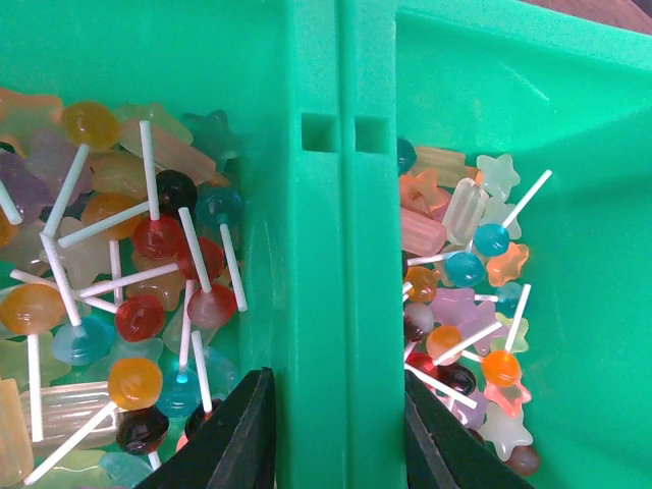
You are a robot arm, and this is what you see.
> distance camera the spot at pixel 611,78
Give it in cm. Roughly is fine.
14 centimeters
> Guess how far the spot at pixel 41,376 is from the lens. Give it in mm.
127 millimeters
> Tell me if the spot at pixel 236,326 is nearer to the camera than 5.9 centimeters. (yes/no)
no
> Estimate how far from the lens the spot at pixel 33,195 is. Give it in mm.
128 millimeters
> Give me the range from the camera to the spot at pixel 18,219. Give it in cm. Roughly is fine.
12 centimeters
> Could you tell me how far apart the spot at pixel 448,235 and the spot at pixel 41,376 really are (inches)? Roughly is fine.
6 inches
